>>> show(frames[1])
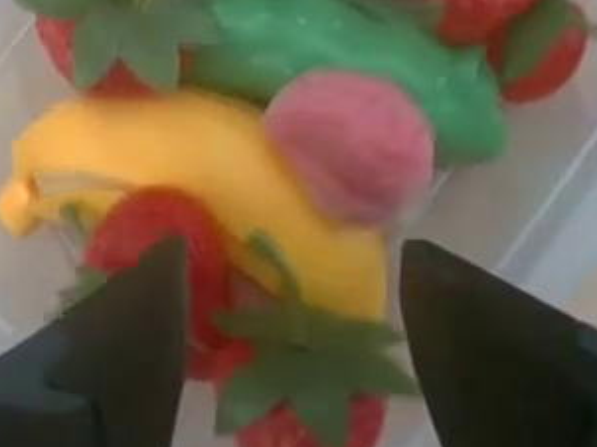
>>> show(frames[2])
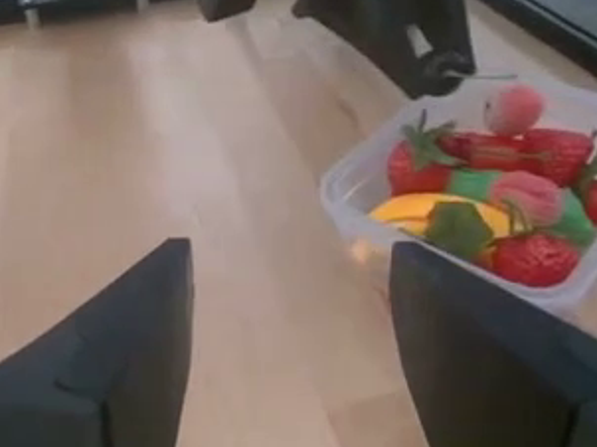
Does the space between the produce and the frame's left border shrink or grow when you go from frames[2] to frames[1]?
shrink
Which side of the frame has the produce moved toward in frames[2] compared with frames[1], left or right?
right
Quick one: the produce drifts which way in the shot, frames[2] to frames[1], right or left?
left
